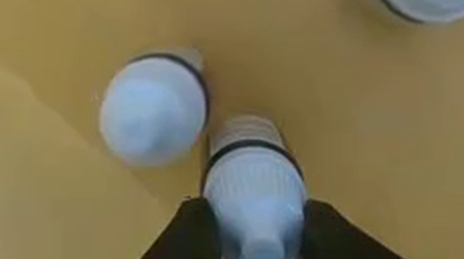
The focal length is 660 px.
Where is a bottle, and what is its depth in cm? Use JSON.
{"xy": [155, 110], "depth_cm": 10.1}
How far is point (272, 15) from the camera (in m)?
0.140
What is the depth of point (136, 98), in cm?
10.2
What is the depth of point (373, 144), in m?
0.142
